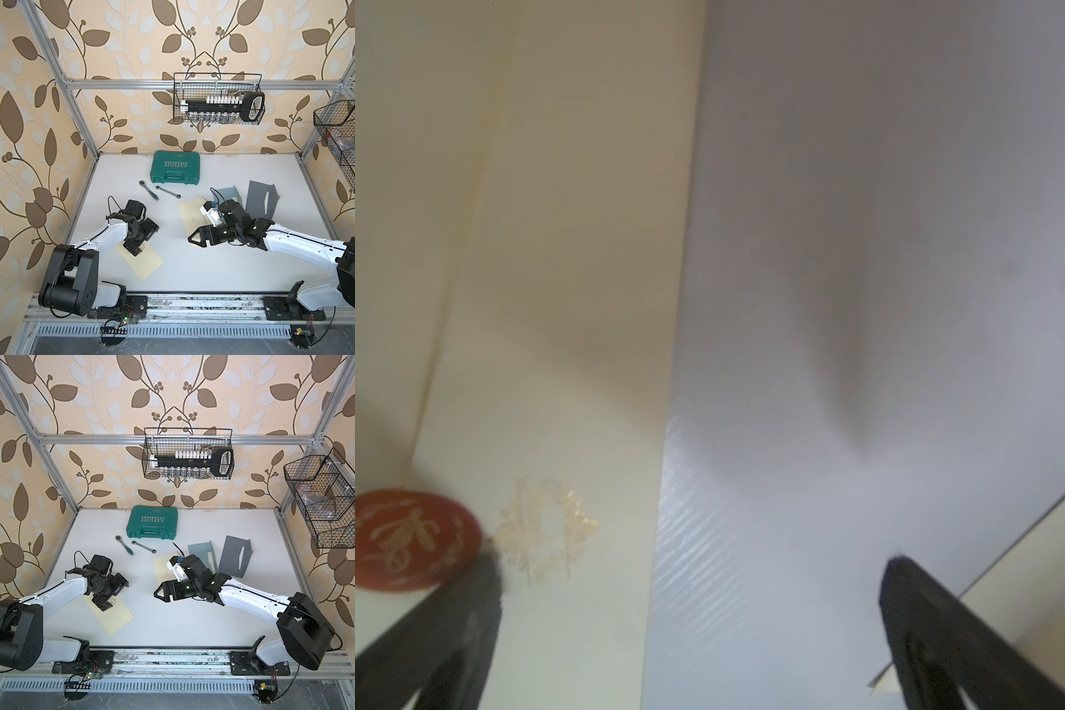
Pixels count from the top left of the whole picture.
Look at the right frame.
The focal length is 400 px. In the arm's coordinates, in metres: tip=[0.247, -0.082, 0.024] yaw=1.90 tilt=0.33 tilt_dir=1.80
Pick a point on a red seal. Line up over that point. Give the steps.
Red seal: pixel (398, 542)
Where the gripper would land: (669, 513)
Offset right in the picture ≈ -0.062 m
Offset up in the picture ≈ 0.014 m (measured parallel to the ground, though from here the point appears below the landing spot)
Picture right, in the arm's axes = (cos(yaw), sin(yaw)) = (cos(1.90), sin(1.90)) = (-0.323, 0.946)
Picture up, in the arm's axes = (-sin(yaw), cos(yaw)) = (-0.946, -0.323)
Move = offset right * picture right + offset up * picture up = -0.062 * (-0.323, 0.946) + 0.014 * (-0.946, -0.323) = (0.007, -0.063) m
Target = tip + move = (0.247, -0.082) + (0.007, -0.063) = (0.254, -0.145) m
Distance to move = sqrt(0.007^2 + (-0.063)^2) = 0.063 m
Lined up to begin with (within 0.02 m)? 0.063 >= 0.02, so no
